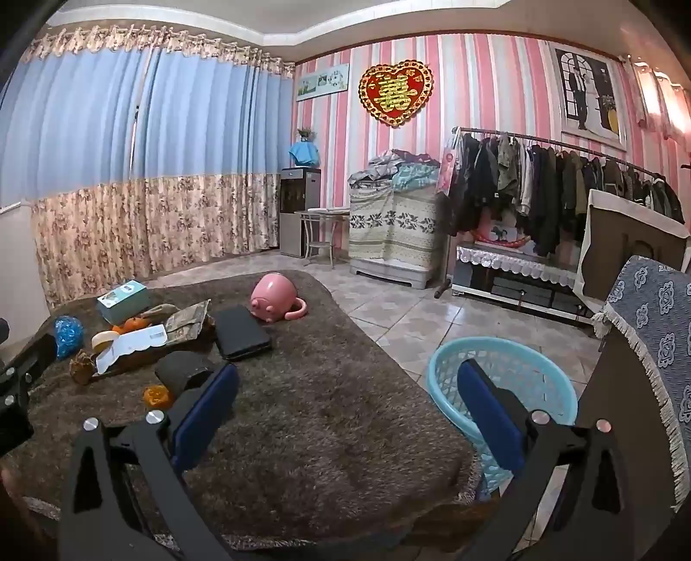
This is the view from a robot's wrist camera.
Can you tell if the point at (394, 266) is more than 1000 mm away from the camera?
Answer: Yes.
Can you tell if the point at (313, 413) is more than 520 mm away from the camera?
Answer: No.
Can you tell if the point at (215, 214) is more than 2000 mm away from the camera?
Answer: Yes.
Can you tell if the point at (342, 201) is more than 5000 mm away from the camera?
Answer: No.
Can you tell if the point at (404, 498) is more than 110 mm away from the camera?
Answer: Yes.
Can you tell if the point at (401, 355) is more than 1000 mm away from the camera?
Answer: Yes.
